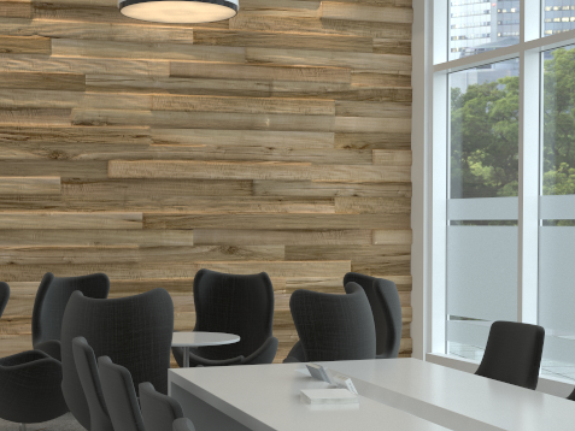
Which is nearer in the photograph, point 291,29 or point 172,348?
point 172,348

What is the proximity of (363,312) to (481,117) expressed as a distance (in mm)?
4468

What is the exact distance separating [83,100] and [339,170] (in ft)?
8.99

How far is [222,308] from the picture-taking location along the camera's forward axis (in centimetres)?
934

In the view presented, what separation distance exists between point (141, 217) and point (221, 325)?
72.4 inches

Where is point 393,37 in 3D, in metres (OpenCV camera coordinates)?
(1.13, -1.89, 11.48)

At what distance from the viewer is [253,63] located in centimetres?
1101

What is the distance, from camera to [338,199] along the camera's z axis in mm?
11275

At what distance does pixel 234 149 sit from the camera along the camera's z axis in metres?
11.0

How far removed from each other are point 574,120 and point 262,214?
129 inches

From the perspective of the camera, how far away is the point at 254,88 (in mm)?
11021

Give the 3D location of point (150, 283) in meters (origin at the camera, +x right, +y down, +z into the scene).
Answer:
(-1.37, 0.68, 10.63)

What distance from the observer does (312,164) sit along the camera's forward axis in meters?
11.2

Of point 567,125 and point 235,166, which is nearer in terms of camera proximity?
point 567,125

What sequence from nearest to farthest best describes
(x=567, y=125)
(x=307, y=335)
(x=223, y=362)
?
(x=307, y=335) → (x=223, y=362) → (x=567, y=125)

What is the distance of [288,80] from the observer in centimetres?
1108

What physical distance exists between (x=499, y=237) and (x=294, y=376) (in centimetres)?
527

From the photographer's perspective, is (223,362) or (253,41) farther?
(253,41)

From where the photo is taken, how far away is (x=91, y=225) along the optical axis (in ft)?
34.4

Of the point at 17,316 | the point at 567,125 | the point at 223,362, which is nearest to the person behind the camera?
the point at 223,362

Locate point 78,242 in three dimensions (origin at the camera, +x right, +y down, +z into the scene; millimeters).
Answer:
(-2049, 268, 10470)

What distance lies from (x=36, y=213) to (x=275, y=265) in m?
2.47

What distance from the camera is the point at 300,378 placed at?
18.2 ft
